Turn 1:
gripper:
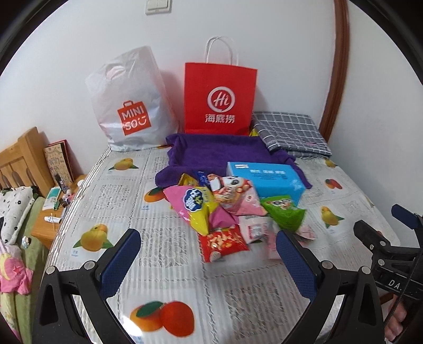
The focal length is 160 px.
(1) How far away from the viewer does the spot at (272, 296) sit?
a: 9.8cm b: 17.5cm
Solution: b
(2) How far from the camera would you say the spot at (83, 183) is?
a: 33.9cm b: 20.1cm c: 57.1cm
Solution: a
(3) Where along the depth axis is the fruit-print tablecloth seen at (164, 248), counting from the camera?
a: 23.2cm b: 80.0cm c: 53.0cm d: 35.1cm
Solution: a
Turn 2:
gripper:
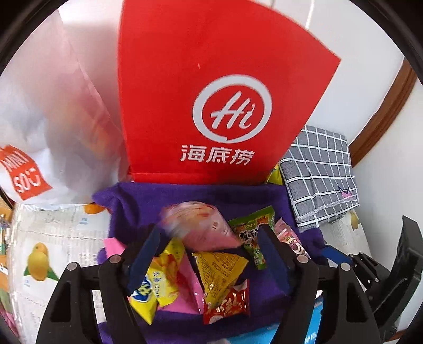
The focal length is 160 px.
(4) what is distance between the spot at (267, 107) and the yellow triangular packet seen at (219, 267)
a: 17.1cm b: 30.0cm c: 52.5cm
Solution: a
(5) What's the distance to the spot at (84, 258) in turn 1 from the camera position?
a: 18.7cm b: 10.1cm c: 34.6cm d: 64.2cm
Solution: a
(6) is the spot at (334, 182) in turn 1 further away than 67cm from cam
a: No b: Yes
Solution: a
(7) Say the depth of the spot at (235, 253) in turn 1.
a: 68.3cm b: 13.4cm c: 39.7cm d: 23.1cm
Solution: d
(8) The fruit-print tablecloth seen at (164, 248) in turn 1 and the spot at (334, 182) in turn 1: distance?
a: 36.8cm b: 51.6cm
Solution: b
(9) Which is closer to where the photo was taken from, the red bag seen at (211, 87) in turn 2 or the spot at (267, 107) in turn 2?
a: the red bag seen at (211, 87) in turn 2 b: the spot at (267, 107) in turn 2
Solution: a
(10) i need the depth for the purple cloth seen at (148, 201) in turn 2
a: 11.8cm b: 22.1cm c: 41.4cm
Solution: b
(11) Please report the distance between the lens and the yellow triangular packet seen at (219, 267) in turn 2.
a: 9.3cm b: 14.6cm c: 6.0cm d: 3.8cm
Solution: b
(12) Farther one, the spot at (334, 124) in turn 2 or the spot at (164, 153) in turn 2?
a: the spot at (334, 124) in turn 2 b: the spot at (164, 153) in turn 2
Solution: a
